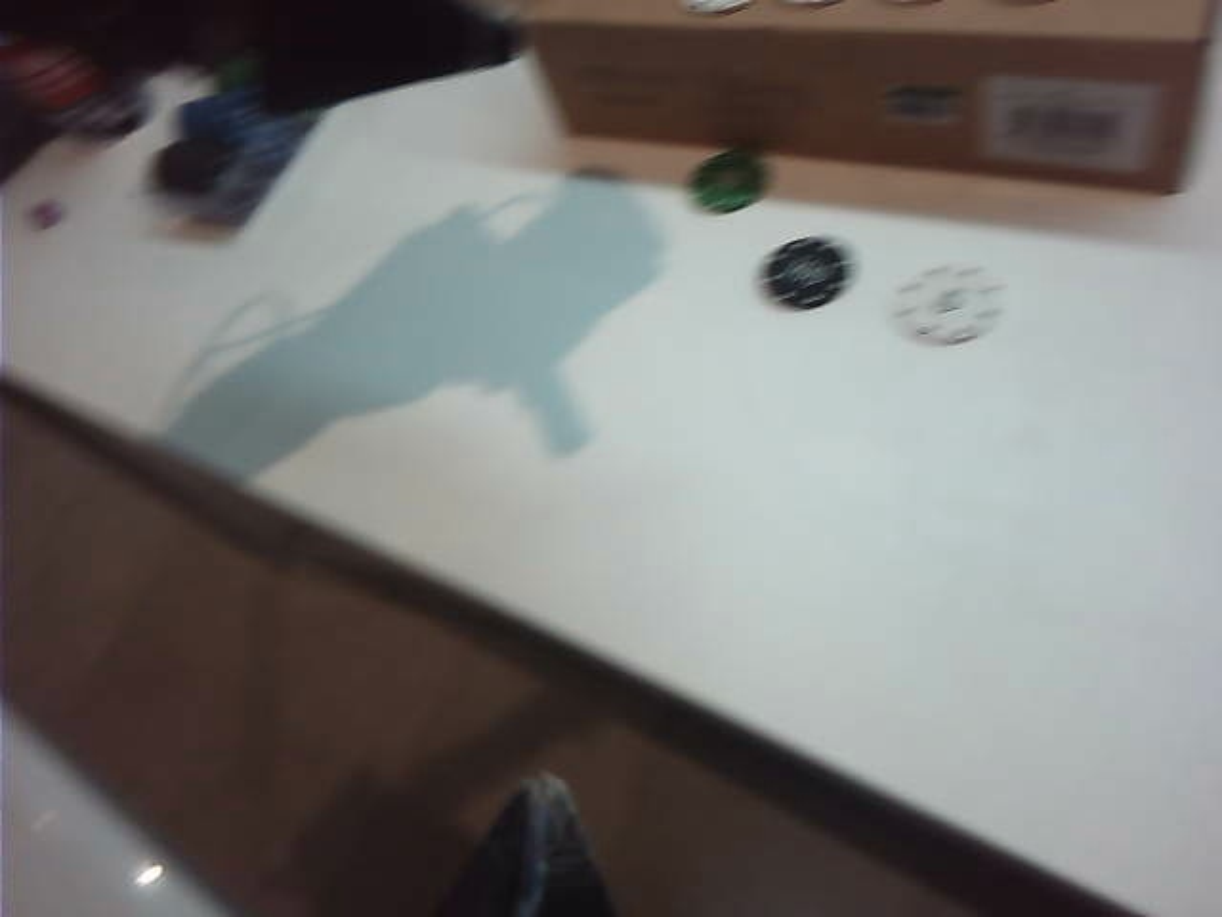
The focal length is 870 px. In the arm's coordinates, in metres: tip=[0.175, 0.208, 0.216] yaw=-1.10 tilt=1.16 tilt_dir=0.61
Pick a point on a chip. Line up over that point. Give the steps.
Chip: pixel (728, 180)
Where the gripper would land: below the picture
Gap right in the picture ≈ -0.003 m
Gap up in the picture ≈ 0.318 m
Picture right, in the arm's axes = (cos(yaw), sin(yaw)) = (cos(-1.10), sin(-1.10)) = (0.454, -0.891)
Picture up, in the arm's axes = (-sin(yaw), cos(yaw)) = (0.891, 0.454)
Move = gap right × picture right + gap up × picture up = -0.003 × (0.454, -0.891) + 0.318 × (0.891, 0.454) = (0.282, 0.147) m
New position = tip + move = (0.175, 0.208) + (0.282, 0.147) = (0.457, 0.355) m
Length of the move = √(0.282² + 0.147²) = 0.318 m
Lined up already (within 0.02 m)? 0.318 ≥ 0.02, so no
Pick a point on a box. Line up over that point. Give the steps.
Box: pixel (858, 85)
Where the gripper would land: below the picture
Gap right in the picture ≈ 0.059 m
Gap up in the picture ≈ 0.309 m
Picture right, in the arm's axes = (cos(yaw), sin(yaw)) = (cos(-1.10), sin(-1.10)) = (0.454, -0.891)
Picture up, in the arm's axes = (-sin(yaw), cos(yaw)) = (0.891, 0.454)
Move = gap right × picture right + gap up × picture up = 0.059 × (0.454, -0.891) + 0.309 × (0.891, 0.454) = (0.302, 0.088) m
New position = tip + move = (0.175, 0.208) + (0.302, 0.088) = (0.477, 0.296) m
Length of the move = √(0.302² + 0.088²) = 0.315 m
Lined up already (within 0.02 m)? 0.315 ≥ 0.02, so no
